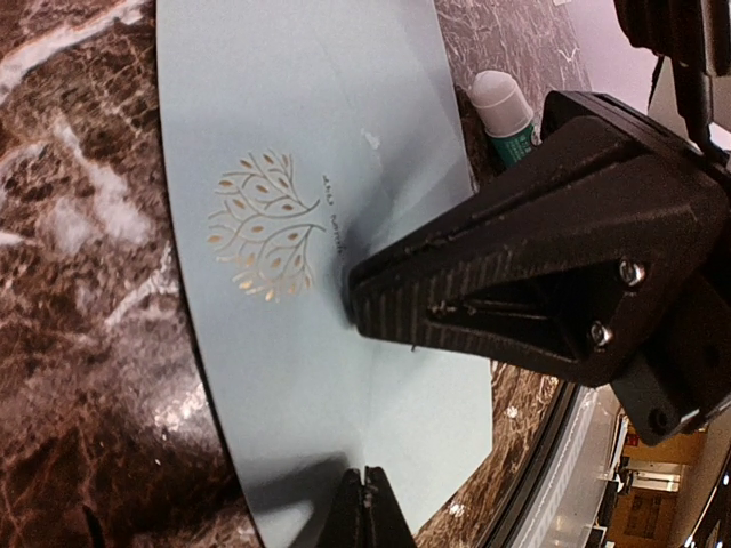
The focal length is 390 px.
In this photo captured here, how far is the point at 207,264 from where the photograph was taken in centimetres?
6.9

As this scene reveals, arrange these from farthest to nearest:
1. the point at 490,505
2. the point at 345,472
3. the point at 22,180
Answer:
the point at 490,505 → the point at 345,472 → the point at 22,180

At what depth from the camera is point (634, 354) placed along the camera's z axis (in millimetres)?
87

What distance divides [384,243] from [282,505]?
7.1cm

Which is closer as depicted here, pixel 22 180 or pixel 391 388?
pixel 22 180

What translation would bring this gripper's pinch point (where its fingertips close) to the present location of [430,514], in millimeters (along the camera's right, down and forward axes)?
(24, 33, 31)

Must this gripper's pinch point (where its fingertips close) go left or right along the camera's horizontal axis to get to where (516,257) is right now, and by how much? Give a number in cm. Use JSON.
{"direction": "right", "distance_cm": 2.9}

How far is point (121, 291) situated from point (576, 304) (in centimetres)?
10.5

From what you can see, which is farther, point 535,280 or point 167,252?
point 535,280

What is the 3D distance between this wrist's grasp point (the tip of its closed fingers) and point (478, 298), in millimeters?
57

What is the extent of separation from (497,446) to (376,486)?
0.363 feet

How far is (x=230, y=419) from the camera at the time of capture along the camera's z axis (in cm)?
7.1

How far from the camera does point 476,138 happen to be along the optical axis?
15.1 cm

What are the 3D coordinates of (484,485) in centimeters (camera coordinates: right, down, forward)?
(6.0, 9.8, 15.8)

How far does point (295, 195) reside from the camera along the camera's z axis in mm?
84

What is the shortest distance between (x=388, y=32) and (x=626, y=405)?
137 mm

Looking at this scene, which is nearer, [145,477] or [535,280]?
[145,477]

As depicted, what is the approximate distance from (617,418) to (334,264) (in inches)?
26.91

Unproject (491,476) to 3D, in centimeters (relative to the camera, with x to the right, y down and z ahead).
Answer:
(6.5, 9.6, 16.3)

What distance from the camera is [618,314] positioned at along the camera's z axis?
0.256 feet

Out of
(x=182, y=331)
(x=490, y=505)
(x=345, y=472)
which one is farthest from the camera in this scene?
(x=490, y=505)

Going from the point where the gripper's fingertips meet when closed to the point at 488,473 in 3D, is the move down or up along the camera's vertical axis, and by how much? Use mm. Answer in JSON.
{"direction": "down", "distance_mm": 38}

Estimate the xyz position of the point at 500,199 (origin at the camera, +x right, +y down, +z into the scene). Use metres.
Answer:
(0.032, -0.017, 0.081)

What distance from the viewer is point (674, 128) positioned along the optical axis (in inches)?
3.37

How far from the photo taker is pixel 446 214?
86 millimetres

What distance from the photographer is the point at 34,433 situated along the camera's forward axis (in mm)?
45

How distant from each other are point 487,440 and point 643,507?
6.26m
